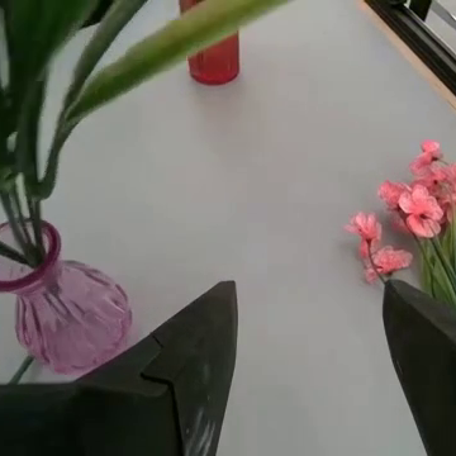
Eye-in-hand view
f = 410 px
### From the viewpoint of someone looking out from the camera, is the pink vase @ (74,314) on their left or right?
left

### If this photo were flipped left-to-right, on which side would the pink vase appear, left or right?
right

